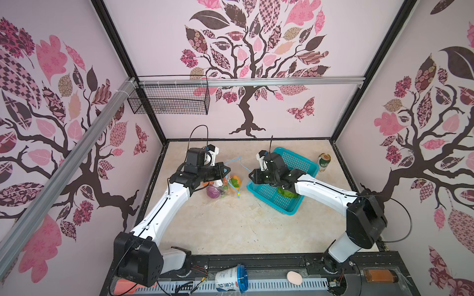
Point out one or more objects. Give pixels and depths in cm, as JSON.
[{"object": "pink egg shaped toy", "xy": [294, 277], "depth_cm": 72.1}, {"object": "brown amber bottle", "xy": [390, 275], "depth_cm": 69.9}, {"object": "white blue yogurt cup", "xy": [235, 279], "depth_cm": 65.6}, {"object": "white slotted cable duct", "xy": [168, 286], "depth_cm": 72.0}, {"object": "green drink can", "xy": [324, 159], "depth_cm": 98.5}]
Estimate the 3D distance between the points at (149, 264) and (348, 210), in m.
0.494
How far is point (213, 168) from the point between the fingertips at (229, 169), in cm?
11.2
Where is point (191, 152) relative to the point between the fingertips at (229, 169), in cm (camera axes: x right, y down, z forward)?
-11.3, -7.3, -19.4
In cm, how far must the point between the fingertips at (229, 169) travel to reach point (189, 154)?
23.7
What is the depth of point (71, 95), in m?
0.598
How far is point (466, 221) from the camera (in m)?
0.545
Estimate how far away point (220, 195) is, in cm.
94.4
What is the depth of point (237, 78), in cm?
94.9
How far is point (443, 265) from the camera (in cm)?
61.2
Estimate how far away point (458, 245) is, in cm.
56.4
